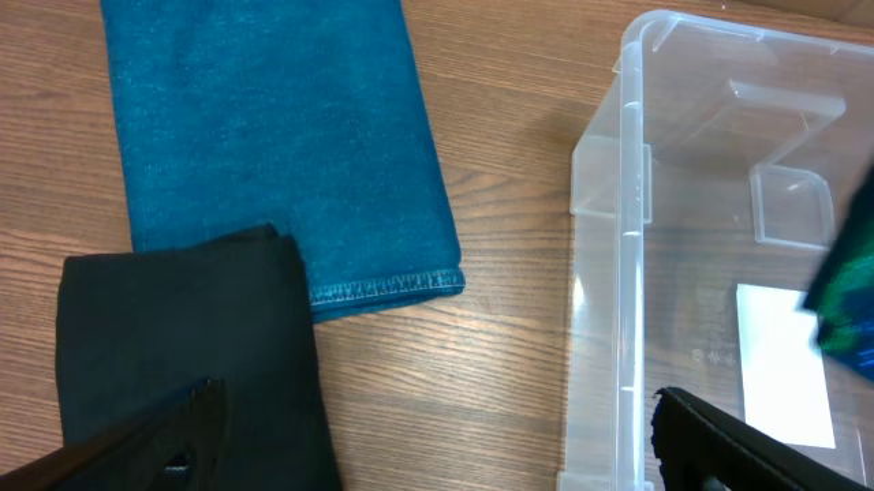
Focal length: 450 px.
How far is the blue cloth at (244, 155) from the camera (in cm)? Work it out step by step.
Real span ≈ 22.1 cm
Edge pixels: (124, 172), (428, 130)
Apparent span = √((428 - 124)² + (172 - 130)²) = 307 px
Distance = focal length · real span / apparent span = 450 · 22.1 / 307 = 32.4 cm
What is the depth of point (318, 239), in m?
0.305
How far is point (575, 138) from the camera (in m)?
0.404
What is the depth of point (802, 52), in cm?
28.5
